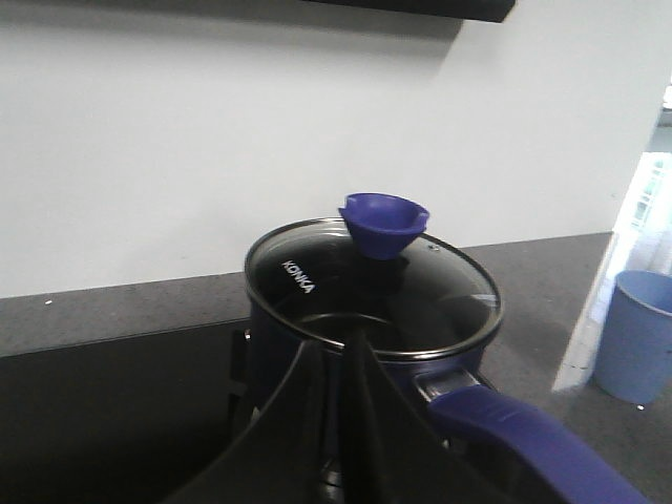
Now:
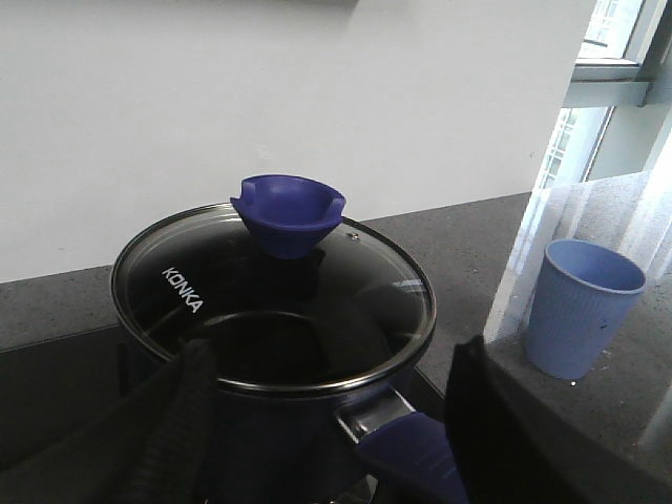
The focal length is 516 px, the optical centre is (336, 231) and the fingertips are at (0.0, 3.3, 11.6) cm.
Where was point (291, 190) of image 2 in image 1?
[385, 205]
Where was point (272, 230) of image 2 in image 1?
[370, 232]
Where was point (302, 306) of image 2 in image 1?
[389, 299]
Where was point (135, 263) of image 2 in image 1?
[261, 256]
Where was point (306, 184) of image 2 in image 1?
[397, 201]
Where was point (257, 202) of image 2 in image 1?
[359, 212]
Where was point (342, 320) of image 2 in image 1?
[421, 311]
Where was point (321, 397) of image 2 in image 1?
[403, 362]
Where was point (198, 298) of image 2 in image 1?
[311, 283]
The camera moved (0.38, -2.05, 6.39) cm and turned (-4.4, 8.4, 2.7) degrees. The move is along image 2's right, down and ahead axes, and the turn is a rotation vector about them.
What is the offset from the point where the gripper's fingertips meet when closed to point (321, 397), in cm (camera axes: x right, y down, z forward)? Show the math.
In image 1: (403, 362)
Lens distortion: small
With the camera's turn undone = (403, 362) rotated by (4.4, -8.4, -2.7) degrees = (332, 318)
Parallax in y = 318 - 397 = -79 px
Pixels from centre = 318 - 231 = 87 px
Depth = (focal length * move down - pixels from centre * move ahead) / parallax = (516 * (-2.05) - 87 * 6.39) / (-79) = (-1057.8 - 555.93) / (-79) = -1613.73 / (-79) = 20.4 cm
Right of the camera = (x - centre x) * depth / focal length = (321 - 336) * 20.4 / 516 = -0.6 cm
Down from the camera = (y - centre y) * depth / focal length = (397 - 231) * 20.4 / 516 = 6.6 cm
Offset = (right, down, depth) - fingertips = (-0.6, 6.6, 20.4) - (0.0, 3.3, 11.6) = (-0.6, 3.3, 8.8) cm
Is that point where the fingertips would close? no
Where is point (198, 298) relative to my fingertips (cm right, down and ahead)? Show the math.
In image 1: (311, 283)
Lens distortion: small
With the camera's turn undone = (311, 283) rotated by (4.4, -8.4, -2.7) degrees = (236, 247)
Parallax in y = 247 - 298 = -51 px
Pixels from centre = 247 - 231 = 16 px
Depth = (focal length * move down - pixels from centre * move ahead) / parallax = (516 * (-2.05) - 16 * 6.39) / (-51) = (-1057.8 - 102.24) / (-51) = -1160.04 / (-51) = 22.7 cm
Right of the camera = (x - centre x) * depth / focal length = (198 - 336) * 22.7 / 516 = -6.1 cm
Down from the camera = (y - centre y) * depth / focal length = (298 - 231) * 22.7 / 516 = 2.9 cm
Offset = (right, down, depth) - fingertips = (-6.1, 2.9, 22.7) - (0.0, 3.3, 11.6) = (-6.1, -0.4, 11.1) cm
Is that point where the fingertips would close? no
